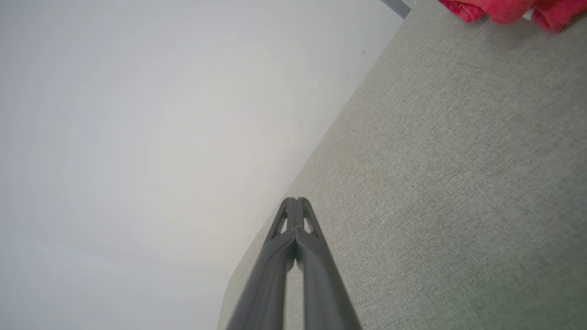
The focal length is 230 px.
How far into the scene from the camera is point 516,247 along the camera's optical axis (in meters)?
0.12

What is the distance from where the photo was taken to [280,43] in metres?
0.49

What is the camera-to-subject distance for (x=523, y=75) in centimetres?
14.0

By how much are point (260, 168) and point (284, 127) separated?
5.12 inches

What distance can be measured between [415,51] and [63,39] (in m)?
0.63

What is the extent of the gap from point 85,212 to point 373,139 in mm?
776

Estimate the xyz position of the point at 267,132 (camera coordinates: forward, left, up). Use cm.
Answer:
(56.8, 6.1, 8.1)

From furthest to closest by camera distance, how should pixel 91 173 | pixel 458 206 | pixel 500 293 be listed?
1. pixel 91 173
2. pixel 458 206
3. pixel 500 293

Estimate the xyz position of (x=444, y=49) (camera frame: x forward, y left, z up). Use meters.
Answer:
(0.216, -0.149, 0.113)

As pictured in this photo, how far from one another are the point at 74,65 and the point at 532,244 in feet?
2.33

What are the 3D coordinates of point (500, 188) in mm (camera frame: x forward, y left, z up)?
(132, -125, -14)

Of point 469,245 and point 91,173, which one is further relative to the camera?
point 91,173

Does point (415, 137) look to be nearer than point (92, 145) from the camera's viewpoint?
Yes

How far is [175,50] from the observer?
1.533 feet

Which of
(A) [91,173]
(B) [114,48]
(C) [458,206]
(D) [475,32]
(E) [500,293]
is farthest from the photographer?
(A) [91,173]

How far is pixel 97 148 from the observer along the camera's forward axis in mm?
534

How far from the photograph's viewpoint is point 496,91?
15.3cm

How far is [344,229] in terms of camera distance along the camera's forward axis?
24.0cm

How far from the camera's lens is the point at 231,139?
0.57 metres

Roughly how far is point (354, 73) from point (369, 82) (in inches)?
8.85

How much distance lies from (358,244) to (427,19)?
27.3cm

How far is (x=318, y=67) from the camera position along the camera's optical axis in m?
0.52
